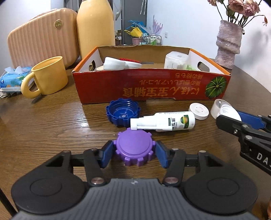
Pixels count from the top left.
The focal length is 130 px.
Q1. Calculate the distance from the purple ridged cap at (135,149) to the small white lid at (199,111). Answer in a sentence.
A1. In the real scene, the purple ridged cap at (135,149) and the small white lid at (199,111) are separated by 14.5 cm, point to point.

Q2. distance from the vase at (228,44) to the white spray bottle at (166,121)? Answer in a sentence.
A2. The distance from the vase at (228,44) to the white spray bottle at (166,121) is 55.8 cm.

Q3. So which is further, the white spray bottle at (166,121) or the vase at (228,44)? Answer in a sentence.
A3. Looking at the white spray bottle at (166,121) and the vase at (228,44), the one further back is the vase.

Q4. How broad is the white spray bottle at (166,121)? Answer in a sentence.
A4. The white spray bottle at (166,121) measures 2.7 cm across.

